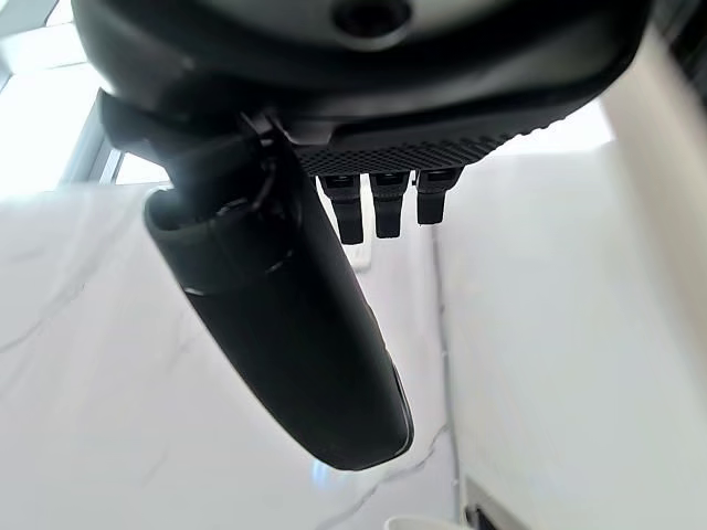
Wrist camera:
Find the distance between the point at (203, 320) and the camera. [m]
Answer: Estimated at 0.064 m.
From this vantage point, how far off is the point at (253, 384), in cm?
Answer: Depth: 7.0 cm.
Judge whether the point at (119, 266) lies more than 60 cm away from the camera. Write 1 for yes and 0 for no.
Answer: 1
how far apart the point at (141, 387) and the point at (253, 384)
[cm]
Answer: They're about 76.7 cm apart.
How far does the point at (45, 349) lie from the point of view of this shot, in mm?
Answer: Looks like 755 mm.
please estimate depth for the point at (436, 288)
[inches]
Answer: The camera is 26.2 in from the point at (436, 288).
